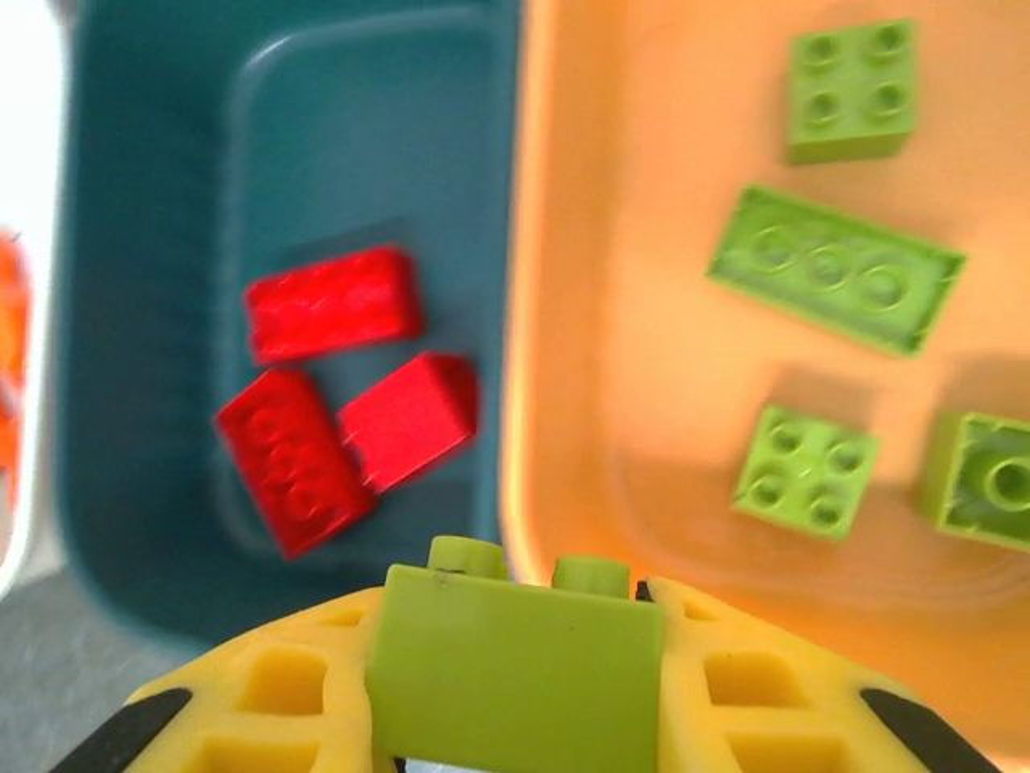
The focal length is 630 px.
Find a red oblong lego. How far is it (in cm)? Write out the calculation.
Pixel: (301, 479)
Edges: (253, 382), (332, 534)
Apparent size = √((332 - 253)² + (534 - 382)²) = 171 px
Physical size ≈ 6.5 cm
Depth = focal length × physical size / apparent size = 630 × 6.5 / 171 = 23.9 cm
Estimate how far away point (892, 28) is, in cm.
17.0
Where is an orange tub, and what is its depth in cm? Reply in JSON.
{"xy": [646, 369], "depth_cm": 21.0}
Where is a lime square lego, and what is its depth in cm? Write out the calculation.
Pixel: (802, 482)
Edges: (788, 526), (823, 420)
Apparent size = √((823 - 788)² + (526 - 420)²) = 112 px
Physical size ≈ 3.2 cm
Depth = focal length × physical size / apparent size = 630 × 3.2 / 112 = 18.0 cm
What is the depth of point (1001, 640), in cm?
17.0
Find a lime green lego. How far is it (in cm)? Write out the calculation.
Pixel: (494, 675)
Edges: (376, 639), (659, 683)
Apparent size = √((659 - 376)² + (683 - 639)²) = 286 px
Physical size ≈ 3.0 cm
Depth = focal length × physical size / apparent size = 630 × 3.0 / 286 = 6.6 cm
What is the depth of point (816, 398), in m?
0.195
